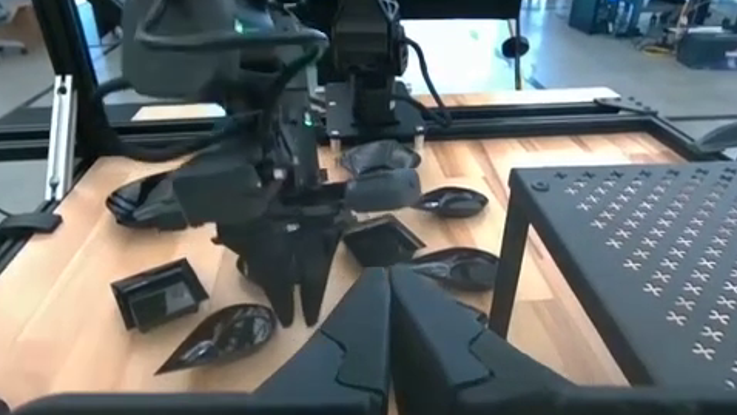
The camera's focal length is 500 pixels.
### Compute the depth of the spot at 551,71 in camera coordinates. Report lengths in millimeters.
3514 millimetres

### Roughly how far is the spot at 344,264 from the spot at 466,195 in the actual scene, in millimeters?
160 millimetres

### Which is closer to the camera if you compare the spot at 651,300 and the spot at 466,195?
The spot at 651,300

### Looking at this photo, what's the depth of the spot at 344,264, in millimeters?
434 millimetres

### Which lies at a shorter distance from the camera: the spot at 649,301 or the spot at 236,270?
The spot at 649,301

### Give me the range from the camera to the spot at 605,101. Report lengths in millimeters.
729 millimetres

### how far is the spot at 551,71 from the spot at 649,301 in real life
Report lengths in millimeters.
3643 millimetres

